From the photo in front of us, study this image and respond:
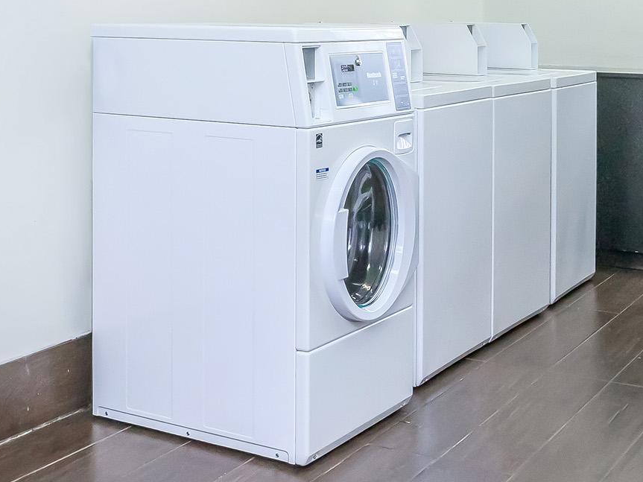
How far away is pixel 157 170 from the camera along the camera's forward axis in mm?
3228

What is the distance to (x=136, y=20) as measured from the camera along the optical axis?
140 inches

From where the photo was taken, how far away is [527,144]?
14.6 ft

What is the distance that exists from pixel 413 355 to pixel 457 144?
690 millimetres

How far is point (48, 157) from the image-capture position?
128 inches

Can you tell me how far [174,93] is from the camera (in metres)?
3.16

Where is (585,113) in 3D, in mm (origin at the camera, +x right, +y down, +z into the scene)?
(1088, -538, 5081)

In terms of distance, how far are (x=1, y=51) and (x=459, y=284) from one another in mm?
1706

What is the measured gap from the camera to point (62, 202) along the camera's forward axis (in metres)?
3.32

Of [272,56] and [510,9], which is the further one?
[510,9]

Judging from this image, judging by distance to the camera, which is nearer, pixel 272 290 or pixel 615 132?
pixel 272 290

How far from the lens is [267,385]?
312cm

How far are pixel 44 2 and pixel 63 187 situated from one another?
52 cm

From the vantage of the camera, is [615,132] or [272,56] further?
[615,132]

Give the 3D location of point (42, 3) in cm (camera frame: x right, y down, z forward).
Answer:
(-76, -65, 315)

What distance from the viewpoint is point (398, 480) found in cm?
305

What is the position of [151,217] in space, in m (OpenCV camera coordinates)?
(-0.47, -0.06, 3.26)

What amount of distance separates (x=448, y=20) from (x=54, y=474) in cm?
347

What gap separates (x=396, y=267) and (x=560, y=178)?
1.61 meters

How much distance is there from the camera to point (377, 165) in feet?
10.9

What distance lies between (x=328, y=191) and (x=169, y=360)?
0.66 metres

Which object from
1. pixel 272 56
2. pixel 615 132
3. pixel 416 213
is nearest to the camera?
pixel 272 56

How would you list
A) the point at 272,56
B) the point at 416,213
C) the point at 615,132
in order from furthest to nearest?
the point at 615,132 → the point at 416,213 → the point at 272,56
